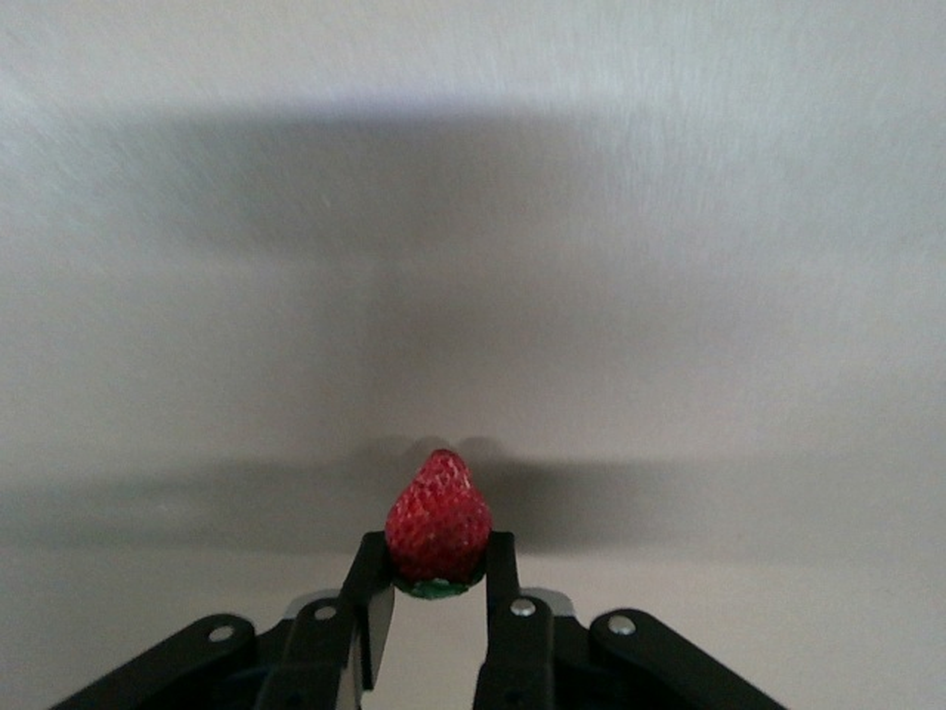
Q: What's the actual width across the red strawberry?
A: ~26 mm
Q: What distance separates the red strawberry from the camera?
A: ~148 mm
